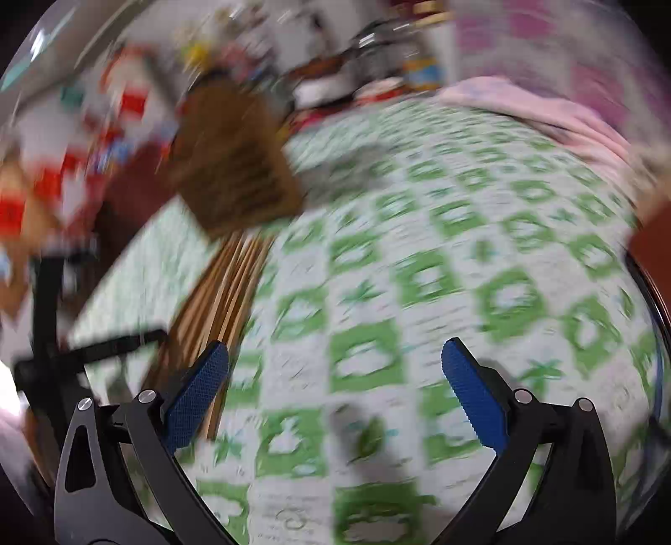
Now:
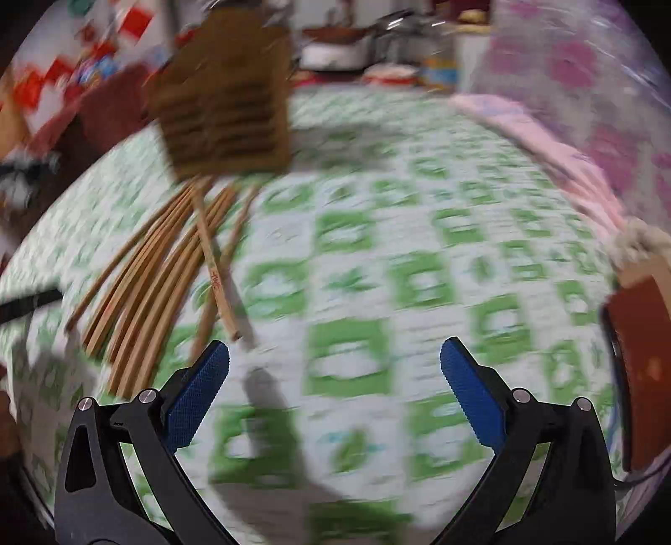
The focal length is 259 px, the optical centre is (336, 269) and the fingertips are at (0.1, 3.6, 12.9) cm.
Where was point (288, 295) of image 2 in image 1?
[311, 316]
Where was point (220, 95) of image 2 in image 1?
[225, 160]
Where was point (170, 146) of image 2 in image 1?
[196, 213]
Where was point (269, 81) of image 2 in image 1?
[258, 141]
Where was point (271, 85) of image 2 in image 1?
[260, 144]
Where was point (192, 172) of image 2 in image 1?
[221, 232]
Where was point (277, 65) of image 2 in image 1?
[262, 124]
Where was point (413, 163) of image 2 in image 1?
[410, 171]
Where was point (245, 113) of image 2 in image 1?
[249, 172]
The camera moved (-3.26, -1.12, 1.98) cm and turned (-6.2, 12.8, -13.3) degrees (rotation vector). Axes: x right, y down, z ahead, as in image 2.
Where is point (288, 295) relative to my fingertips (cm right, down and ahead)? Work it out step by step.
In image 1: (311, 316)
Lens distortion: small
Corrected for the turn = (311, 316) rotated by (6.2, -12.8, 13.3) degrees = (244, 275)
Disparity in x = 244 - 288 = -44 px
Pixels from centre = 244 - 336 = -92 px
Depth = (focal length * move right - pixels from centre * move ahead) / disparity = (259 * (-3.26) - (-92) * 1.98) / (-44) = (-844.34 - (-182.16)) / (-44) = -662.18 / (-44) = 15.0 cm
Right of the camera = (x - centre x) * depth / focal length = (288 - 336) * 15.0 / 259 = -2.8 cm
Down from the camera = (y - centre y) * depth / focal length = (295 - 269) * 15.0 / 259 = 1.5 cm
From the fingertips = (right, down, depth) - fingertips = (-2.8, 1.5, 15.0) - (0.1, 3.6, 12.9) = (-2.9, -2.1, 2.1) cm
Would the fingertips close on that exact spot? no
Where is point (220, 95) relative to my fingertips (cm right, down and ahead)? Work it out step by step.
In image 1: (225, 160)
Lens distortion: too large to triangulate
Estimated depth ~ 18.3 cm
Right of the camera ~ -10.7 cm
Down from the camera ~ -16.2 cm
From the fingertips = (right, down, depth) - fingertips = (-10.7, -16.2, 18.3) - (0.1, 3.6, 12.9) = (-10.8, -19.8, 5.4) cm
Would the fingertips close on that exact spot? no
